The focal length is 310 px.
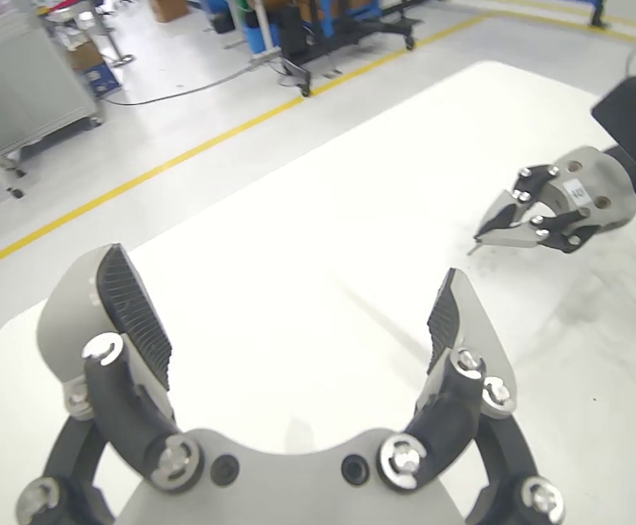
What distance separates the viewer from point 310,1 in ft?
6.847

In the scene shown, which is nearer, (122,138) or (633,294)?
(633,294)

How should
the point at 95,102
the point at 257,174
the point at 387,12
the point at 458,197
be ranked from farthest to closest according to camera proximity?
1. the point at 387,12
2. the point at 95,102
3. the point at 257,174
4. the point at 458,197

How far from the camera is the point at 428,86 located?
74.38 inches

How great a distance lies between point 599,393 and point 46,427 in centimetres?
52.8

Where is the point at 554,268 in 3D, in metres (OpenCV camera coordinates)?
(0.251, 0.006, 0.334)

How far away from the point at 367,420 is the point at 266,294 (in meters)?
0.168

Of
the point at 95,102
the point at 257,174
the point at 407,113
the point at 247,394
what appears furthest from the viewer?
the point at 95,102

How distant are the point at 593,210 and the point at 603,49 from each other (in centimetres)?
271.4

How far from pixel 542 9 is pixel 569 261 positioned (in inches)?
125.82

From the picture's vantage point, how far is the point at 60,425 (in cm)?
29.2

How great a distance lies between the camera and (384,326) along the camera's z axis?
0.321 m

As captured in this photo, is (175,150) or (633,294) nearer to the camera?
(633,294)

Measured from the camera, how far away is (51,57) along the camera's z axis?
198.9 cm

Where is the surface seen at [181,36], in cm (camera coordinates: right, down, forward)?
(-171.6, -284.5, 361.7)

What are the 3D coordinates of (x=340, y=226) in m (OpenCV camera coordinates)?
(0.029, -0.047, 0.406)

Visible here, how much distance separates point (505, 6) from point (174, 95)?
2.908 m

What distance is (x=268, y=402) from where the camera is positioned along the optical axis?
28.9 centimetres

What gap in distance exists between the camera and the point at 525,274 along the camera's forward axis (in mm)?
334

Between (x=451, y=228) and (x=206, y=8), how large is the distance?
4.827 meters

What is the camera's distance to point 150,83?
2.765 metres

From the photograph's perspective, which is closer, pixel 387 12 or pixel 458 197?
pixel 458 197

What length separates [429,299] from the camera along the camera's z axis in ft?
1.085
